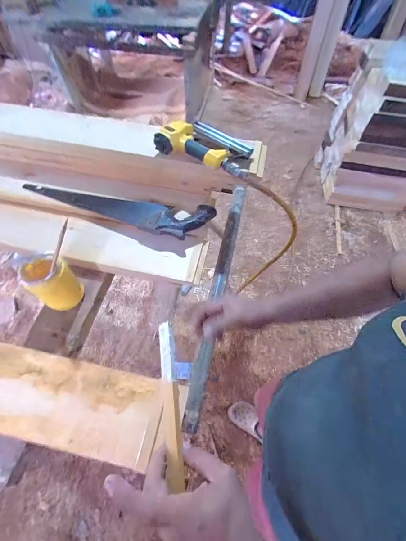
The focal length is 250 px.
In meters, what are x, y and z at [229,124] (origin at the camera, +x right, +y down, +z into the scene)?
(0.264, -1.462, 2.539)

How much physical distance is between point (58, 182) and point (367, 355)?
99.3cm

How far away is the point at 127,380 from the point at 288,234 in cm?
167.9

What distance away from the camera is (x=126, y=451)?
46.1 centimetres

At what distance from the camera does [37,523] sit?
106.5cm

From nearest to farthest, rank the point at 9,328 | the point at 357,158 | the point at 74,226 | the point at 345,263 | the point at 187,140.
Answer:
the point at 187,140 → the point at 74,226 → the point at 9,328 → the point at 357,158 → the point at 345,263

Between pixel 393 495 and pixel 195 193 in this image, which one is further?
pixel 195 193

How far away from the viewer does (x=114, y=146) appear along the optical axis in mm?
877

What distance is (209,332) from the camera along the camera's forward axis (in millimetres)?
452

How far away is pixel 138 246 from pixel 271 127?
7.759ft

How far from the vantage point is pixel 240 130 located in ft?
8.404

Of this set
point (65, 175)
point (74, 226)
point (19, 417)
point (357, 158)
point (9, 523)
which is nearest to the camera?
point (19, 417)

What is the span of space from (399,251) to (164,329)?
201.8cm

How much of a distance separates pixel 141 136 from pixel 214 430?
4.359 ft

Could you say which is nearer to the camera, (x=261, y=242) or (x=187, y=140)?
(x=187, y=140)

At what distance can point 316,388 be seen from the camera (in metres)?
0.315

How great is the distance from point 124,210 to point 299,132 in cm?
241.7

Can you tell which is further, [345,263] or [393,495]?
[345,263]

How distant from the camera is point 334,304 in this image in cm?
45.5

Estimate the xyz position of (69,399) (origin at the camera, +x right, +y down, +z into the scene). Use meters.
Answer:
(-0.261, 0.252, 0.493)

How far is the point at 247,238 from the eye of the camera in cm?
179.8

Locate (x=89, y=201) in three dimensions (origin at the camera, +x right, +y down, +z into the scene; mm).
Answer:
(-348, -212, 774)

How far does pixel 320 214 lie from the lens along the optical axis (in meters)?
1.951
